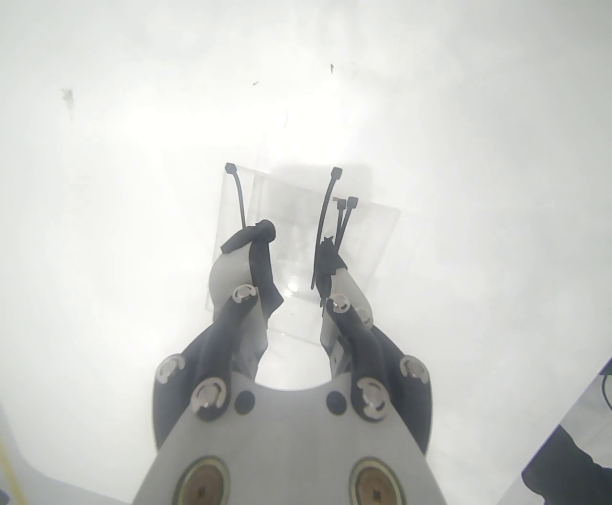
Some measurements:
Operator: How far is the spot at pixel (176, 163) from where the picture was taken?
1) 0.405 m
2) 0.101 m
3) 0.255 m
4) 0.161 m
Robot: 4) 0.161 m
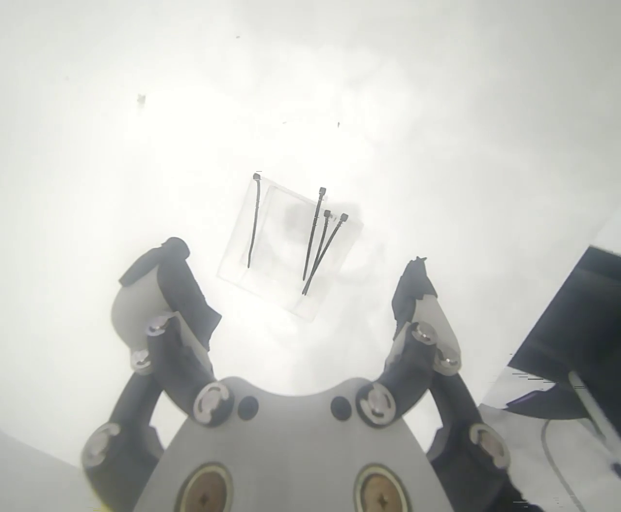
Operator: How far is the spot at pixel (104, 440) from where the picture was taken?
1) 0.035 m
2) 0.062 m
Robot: 2) 0.062 m
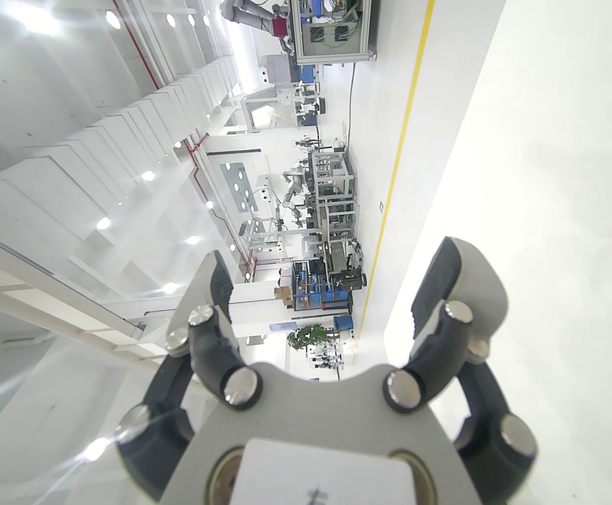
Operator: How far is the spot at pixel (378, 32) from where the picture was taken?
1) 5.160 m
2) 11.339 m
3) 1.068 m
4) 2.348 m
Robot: 4) 2.348 m
